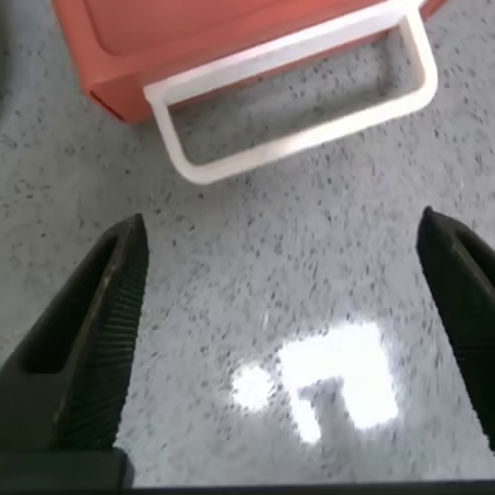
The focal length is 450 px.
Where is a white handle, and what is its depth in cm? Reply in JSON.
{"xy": [373, 19], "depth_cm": 22.6}
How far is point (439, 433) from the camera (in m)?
0.289
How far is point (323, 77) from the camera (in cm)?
27.6
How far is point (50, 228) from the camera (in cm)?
27.7
